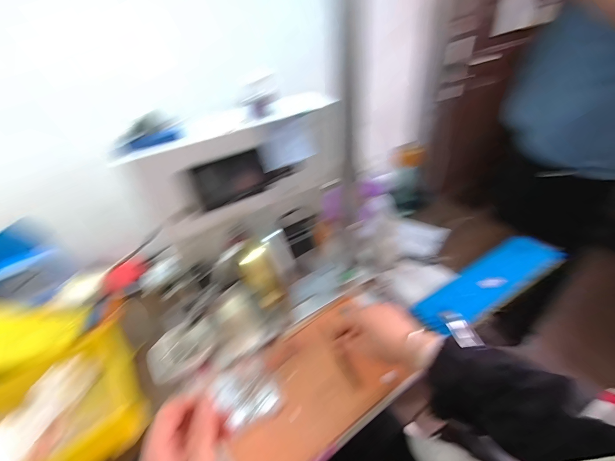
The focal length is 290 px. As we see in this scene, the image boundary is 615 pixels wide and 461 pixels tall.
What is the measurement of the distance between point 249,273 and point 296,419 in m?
0.221

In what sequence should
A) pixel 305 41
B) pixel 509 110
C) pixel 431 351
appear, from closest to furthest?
pixel 431 351
pixel 305 41
pixel 509 110

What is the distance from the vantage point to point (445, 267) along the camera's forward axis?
0.640m

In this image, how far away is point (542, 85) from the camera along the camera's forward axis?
84.2 centimetres

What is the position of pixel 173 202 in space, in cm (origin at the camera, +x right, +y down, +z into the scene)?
(-20.0, -4.2, 43.6)

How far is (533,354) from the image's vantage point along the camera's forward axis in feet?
3.471

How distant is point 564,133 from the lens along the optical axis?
872mm

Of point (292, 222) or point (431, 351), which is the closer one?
point (431, 351)

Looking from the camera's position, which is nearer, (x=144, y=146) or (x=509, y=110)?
(x=144, y=146)

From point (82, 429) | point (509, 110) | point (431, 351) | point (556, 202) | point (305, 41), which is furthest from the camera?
point (556, 202)

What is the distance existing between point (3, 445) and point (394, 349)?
56.9 cm

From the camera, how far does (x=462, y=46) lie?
1001 millimetres

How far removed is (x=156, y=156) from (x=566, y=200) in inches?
71.58

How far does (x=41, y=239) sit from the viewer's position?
0.628 meters

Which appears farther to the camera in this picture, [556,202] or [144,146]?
[556,202]

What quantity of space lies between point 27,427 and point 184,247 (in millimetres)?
340

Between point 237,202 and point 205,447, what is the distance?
0.349 meters

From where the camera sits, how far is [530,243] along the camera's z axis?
642 millimetres

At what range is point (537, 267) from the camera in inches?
23.11

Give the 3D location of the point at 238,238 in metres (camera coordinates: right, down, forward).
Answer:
(-0.119, 0.014, 0.507)

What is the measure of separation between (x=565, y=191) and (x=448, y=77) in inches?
34.38

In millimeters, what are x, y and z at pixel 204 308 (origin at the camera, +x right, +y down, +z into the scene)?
(-161, 123, 455)

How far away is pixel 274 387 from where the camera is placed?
0.458 m
